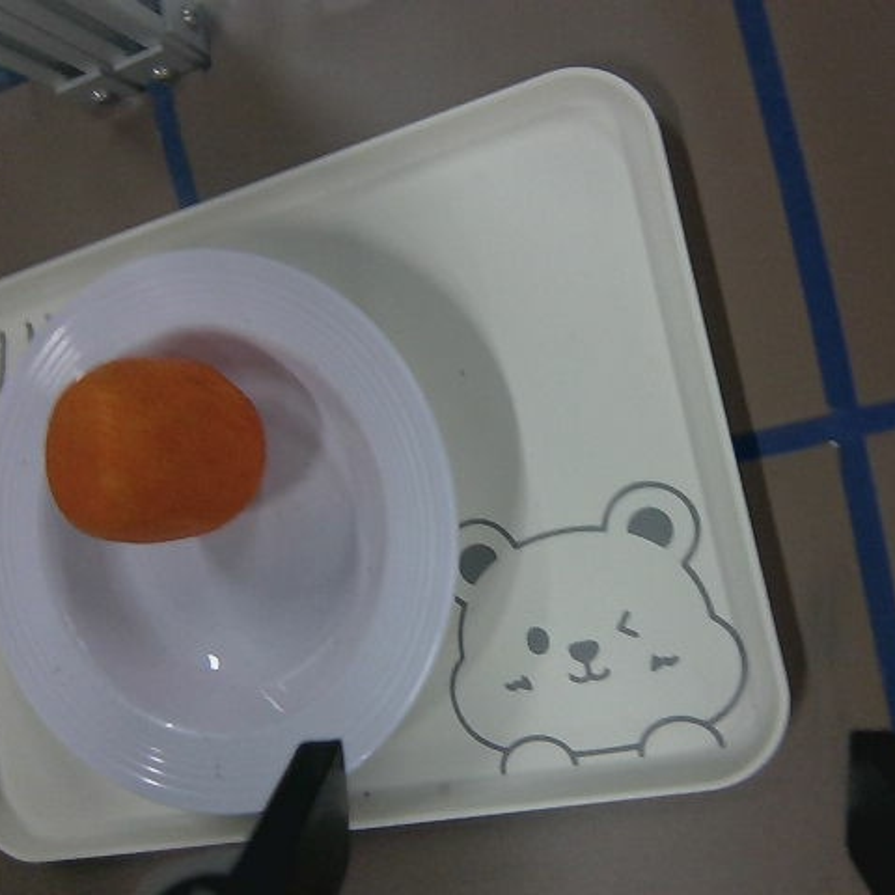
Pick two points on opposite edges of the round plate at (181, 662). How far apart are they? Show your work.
True size ~ 23.6 cm
Opposite edges: (218, 252), (218, 812)
Size in pixels = 812 - 252 = 560 px
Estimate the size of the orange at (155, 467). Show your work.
True size ~ 7.0 cm
Opposite edges: (155, 358), (155, 541)
Size in pixels = 541 - 358 = 183 px
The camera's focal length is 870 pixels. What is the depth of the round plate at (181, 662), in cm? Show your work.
Depth = focal length * true size / size in pixels = 870 * 23.6 / 560 = 36.7 cm
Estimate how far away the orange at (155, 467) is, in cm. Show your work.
Depth = focal length * true size / size in pixels = 870 * 7.0 / 183 = 33.3 cm
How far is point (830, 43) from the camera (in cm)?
29.5
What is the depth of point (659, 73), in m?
0.31
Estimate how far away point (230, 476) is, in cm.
34.5
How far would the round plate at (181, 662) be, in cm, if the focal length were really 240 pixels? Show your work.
Depth = focal length * true size / size in pixels = 240 * 23.6 / 560 = 10.1 cm
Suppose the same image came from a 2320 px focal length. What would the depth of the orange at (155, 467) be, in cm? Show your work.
Depth = focal length * true size / size in pixels = 2320 * 7.0 / 183 = 88.7 cm
